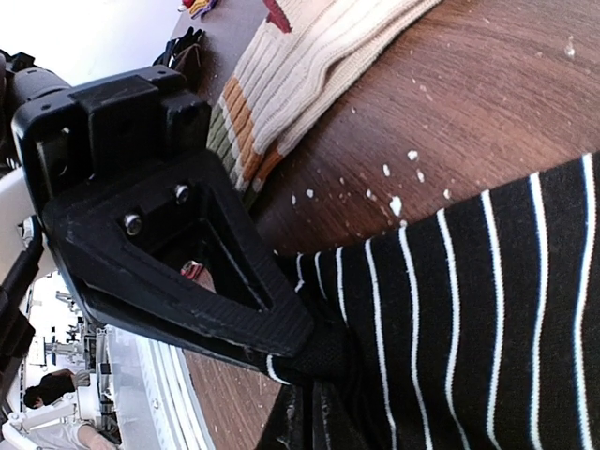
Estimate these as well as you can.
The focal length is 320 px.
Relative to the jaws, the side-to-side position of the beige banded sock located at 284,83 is 0.4 inches left.
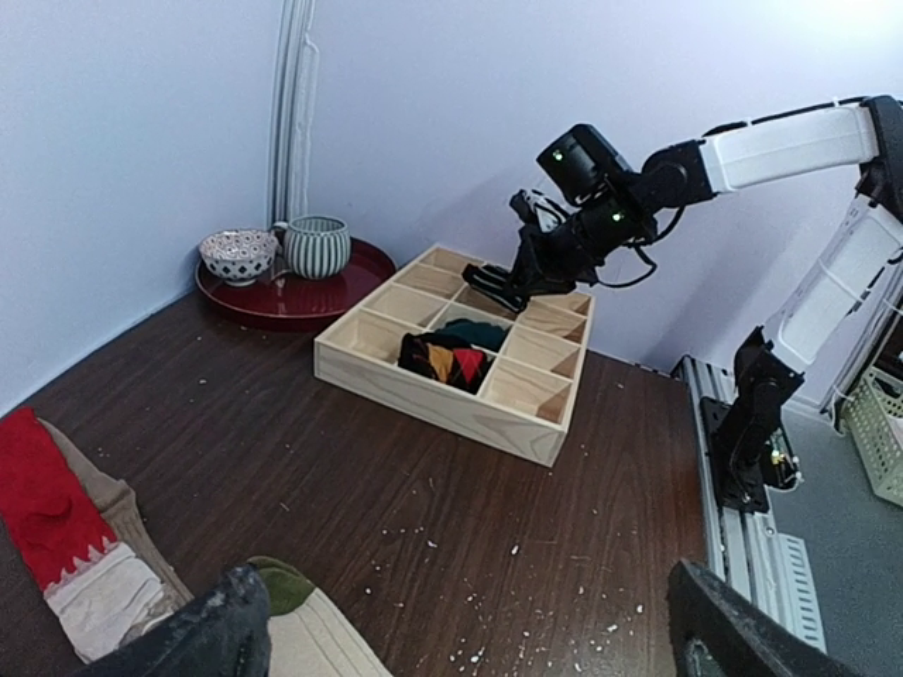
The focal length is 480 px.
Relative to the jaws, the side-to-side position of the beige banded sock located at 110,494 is 11.0 inches left.
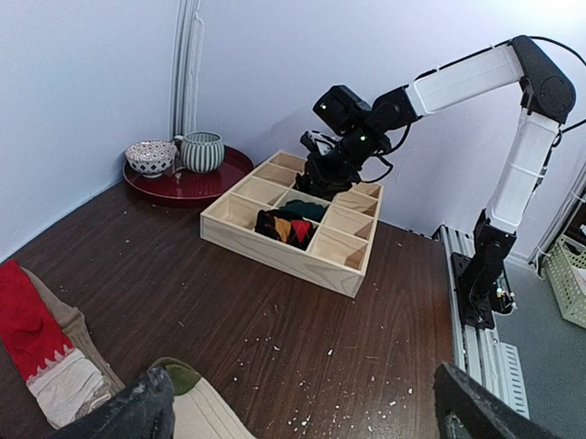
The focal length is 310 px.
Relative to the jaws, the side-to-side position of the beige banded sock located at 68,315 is 11.1 inches left.
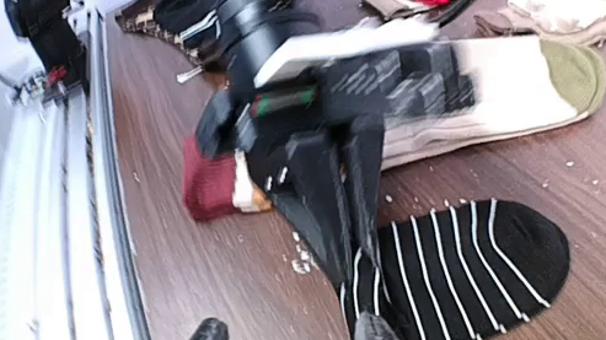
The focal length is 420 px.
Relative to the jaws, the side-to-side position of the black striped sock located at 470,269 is 3.7 inches right.
